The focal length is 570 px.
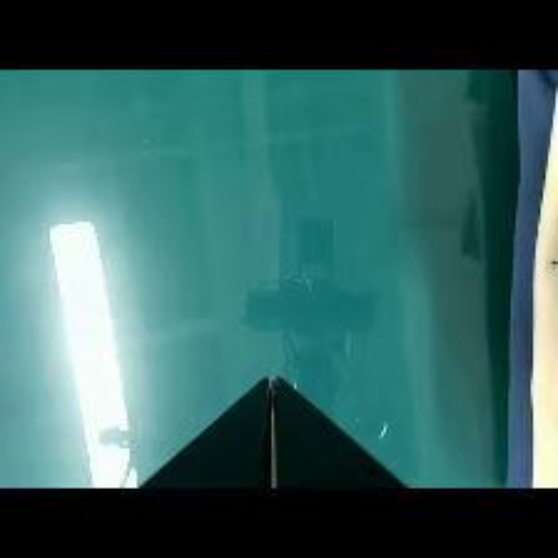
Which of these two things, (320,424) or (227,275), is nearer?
(320,424)

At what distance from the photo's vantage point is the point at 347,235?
0.367 m

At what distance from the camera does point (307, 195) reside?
365 mm

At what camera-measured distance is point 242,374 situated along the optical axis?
14.75 inches

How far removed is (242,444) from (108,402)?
0.897 ft

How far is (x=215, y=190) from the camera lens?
0.370 metres

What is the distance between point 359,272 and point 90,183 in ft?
0.597

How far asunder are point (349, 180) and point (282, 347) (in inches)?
4.54

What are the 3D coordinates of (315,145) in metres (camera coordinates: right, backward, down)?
(0.046, -0.362, -0.104)

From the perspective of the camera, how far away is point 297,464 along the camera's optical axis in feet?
0.388

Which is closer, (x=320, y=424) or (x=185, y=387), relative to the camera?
(x=320, y=424)

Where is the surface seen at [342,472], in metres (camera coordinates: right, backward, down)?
(0.019, -0.110, 0.031)

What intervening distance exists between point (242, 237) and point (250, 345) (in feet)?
0.228

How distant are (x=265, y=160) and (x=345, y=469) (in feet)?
0.927

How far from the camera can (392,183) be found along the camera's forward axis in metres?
0.361

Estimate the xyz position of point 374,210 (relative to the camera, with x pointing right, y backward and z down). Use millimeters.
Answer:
(85, -364, -64)

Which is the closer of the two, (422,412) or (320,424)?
(320,424)

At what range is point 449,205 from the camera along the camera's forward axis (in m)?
0.359

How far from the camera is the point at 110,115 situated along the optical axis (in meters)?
0.362

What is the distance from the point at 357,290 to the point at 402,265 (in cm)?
3.3

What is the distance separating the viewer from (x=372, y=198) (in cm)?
36.4
